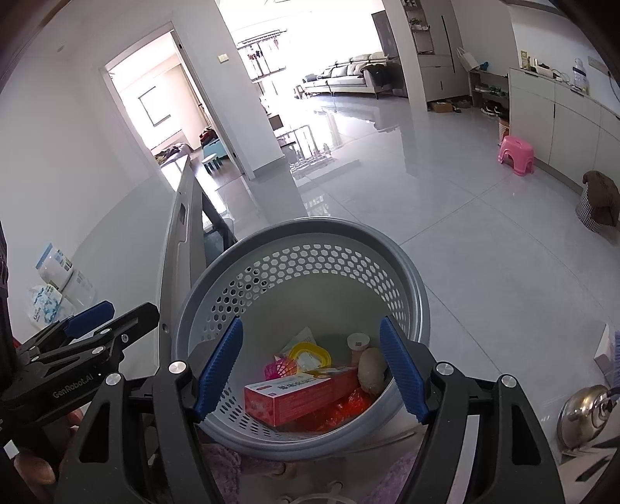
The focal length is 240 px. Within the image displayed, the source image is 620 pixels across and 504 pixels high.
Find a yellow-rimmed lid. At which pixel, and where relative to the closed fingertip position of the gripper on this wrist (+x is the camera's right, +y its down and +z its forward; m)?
[310, 355], offset (-0.001, 0.115, 0.253)

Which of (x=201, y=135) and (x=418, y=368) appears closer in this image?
(x=418, y=368)

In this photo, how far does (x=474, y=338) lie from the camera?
74.1 cm

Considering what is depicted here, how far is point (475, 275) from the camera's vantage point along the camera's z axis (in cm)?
90.7

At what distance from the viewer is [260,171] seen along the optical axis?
2.36m

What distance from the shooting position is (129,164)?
164.4cm

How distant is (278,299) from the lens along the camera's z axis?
353 millimetres

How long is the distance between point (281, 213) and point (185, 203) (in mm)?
1205

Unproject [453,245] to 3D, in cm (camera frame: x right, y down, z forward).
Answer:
(72.7, -10.3, 105.4)

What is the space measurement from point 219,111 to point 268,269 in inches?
85.99

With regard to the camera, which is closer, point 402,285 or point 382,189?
point 402,285

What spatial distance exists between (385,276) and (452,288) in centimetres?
86.4

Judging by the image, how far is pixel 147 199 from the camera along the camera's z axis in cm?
63.8

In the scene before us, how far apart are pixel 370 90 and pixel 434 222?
3691mm

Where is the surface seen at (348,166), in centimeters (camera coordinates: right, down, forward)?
(32.3, -84.2, 189.0)

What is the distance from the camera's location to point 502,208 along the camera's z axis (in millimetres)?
1085

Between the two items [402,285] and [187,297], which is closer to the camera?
[402,285]

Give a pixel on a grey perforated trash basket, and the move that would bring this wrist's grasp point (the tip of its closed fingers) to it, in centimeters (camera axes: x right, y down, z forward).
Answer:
(310, 237), offset (-0.1, -7.2, 16.9)

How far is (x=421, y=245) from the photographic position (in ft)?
3.68

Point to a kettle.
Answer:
[585, 411]

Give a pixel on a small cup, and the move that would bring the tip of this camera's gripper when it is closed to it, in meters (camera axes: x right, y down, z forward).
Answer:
(359,343), offset (0.079, 0.093, 0.245)
